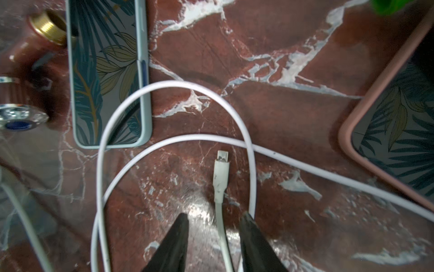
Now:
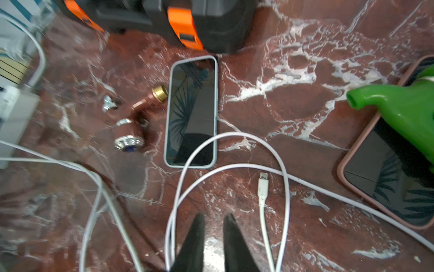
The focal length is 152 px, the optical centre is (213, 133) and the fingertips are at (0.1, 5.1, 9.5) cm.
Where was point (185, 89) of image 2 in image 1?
[92, 16]
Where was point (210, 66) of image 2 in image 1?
out of view
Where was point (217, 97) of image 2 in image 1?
[143, 25]
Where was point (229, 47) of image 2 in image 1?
out of view
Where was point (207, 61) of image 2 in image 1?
out of view
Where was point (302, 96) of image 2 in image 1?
[286, 6]
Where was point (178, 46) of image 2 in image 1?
out of view
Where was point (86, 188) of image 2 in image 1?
out of view
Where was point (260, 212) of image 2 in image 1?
[215, 209]
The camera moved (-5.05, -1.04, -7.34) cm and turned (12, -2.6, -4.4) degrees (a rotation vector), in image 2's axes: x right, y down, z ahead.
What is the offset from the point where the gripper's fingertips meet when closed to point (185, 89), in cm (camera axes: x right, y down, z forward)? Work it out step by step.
In image 1: (92, 16)
Lens distortion: small
Corrected for the turn = (92, 16) rotated by (-12, 2.6, 4.4) degrees = (123, 56)
Shift in x = 123 - 185 = -62 px
Pixels from centre = 123 - 213 = -90 px
Depth = (focal length × move right - pixels from centre × move ahead) / shift = (152 × (-5.05) - (-90) × (-7.34)) / (-62) = (-767.6 - 660.6) / (-62) = -1428.2 / (-62) = 23.0 cm
Right of the camera ≈ -4.2 cm
Down from the camera ≈ -6.2 cm
From the fingertips = (right, down, depth) - fingertips = (-4.2, -6.2, 23.0) - (0.1, 5.1, 9.5) = (-4.3, -11.3, 13.5) cm
Between the fingers? no
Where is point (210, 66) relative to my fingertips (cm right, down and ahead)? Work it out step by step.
In image 1: out of view, so can't triangulate
Depth ≈ 22.2 cm
Right of the camera ≈ -0.4 cm
Down from the camera ≈ -9.2 cm
From the fingertips = (right, down, depth) - fingertips = (-0.4, -9.2, 22.2) - (0.1, 5.1, 9.5) = (-0.5, -14.3, 12.7) cm
Between the fingers? no
